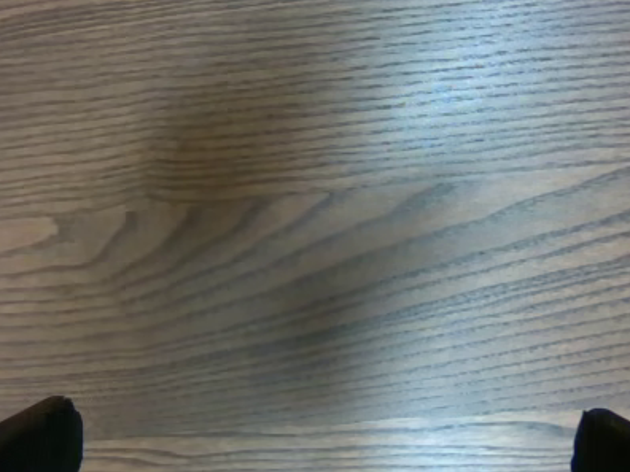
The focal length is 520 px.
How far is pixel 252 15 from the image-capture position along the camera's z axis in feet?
0.722

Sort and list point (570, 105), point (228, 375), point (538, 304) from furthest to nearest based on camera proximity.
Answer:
point (228, 375) > point (538, 304) > point (570, 105)

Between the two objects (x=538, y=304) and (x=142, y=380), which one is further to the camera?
(x=142, y=380)

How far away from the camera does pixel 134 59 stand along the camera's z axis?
0.749ft

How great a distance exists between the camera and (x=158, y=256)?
0.249 metres

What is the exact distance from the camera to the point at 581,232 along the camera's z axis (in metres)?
0.231

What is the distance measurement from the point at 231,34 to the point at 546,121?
0.141 meters

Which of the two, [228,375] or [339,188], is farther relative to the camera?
[228,375]

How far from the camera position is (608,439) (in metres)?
0.082

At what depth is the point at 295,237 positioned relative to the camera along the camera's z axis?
242 mm

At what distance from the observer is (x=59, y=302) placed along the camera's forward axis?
0.259 m

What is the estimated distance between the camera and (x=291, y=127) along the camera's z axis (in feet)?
0.754

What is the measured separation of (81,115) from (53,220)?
0.172 feet

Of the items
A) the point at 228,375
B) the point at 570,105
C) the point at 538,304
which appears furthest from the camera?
the point at 228,375

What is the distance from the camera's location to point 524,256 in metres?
0.235

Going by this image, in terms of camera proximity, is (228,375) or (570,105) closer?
(570,105)

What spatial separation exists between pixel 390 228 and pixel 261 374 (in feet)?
0.323

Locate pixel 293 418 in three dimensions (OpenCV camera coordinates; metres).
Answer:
(-0.011, 0.094, 0.265)

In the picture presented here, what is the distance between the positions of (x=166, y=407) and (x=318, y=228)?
0.411ft

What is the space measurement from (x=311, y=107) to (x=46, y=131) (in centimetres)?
12.1

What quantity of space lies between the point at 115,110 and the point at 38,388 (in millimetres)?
152

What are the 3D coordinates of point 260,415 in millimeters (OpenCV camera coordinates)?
(-28, 93, 265)

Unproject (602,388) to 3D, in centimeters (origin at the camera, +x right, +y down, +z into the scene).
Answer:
(14.2, 7.6, 24.8)
